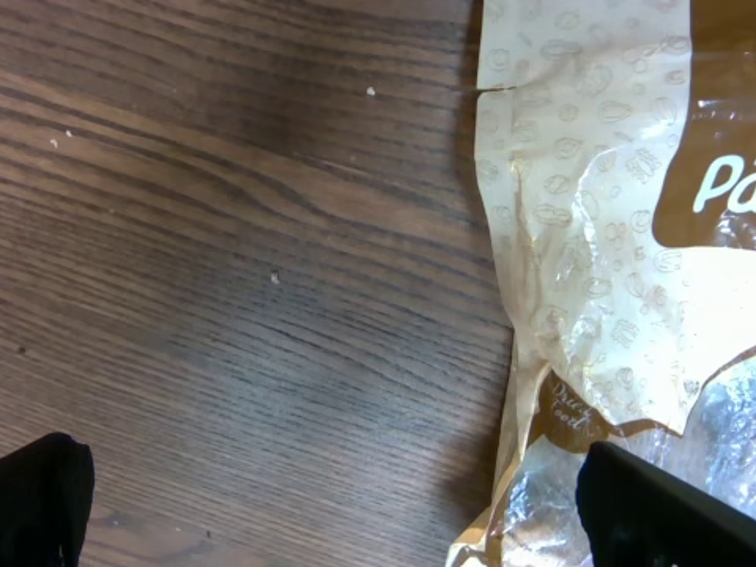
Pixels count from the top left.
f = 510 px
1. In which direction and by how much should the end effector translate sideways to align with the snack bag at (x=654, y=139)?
right 0.072 m
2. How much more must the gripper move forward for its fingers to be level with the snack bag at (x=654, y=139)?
about 0.044 m
